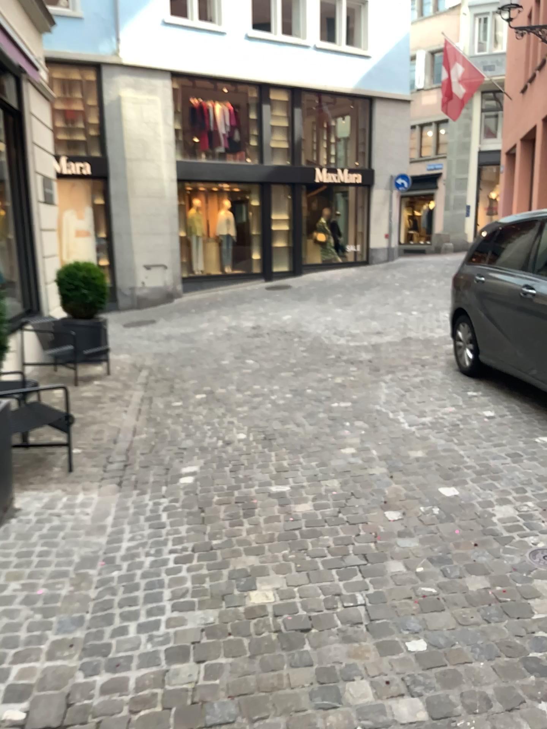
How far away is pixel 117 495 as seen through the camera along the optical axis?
3.68 m

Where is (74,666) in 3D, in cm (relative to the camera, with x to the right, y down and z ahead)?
(-70, 110, 218)

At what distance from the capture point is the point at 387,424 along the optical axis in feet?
15.1

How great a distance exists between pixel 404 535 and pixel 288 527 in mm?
581

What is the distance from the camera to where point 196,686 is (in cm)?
204

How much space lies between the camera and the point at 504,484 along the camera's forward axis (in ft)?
11.2

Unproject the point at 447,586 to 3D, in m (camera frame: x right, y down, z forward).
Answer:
(0.70, 0.92, 2.47)

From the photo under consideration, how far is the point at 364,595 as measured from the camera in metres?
2.46

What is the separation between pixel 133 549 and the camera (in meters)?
2.98

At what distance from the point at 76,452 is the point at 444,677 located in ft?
10.5

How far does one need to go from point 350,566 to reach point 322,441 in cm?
171

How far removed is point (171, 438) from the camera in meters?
4.66

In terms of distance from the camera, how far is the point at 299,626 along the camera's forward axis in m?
2.29

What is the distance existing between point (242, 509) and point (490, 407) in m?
2.41

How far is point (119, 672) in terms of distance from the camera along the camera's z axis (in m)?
2.13

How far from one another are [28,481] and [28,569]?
1190mm

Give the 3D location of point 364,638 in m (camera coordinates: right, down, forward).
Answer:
(0.33, 1.01, 2.20)
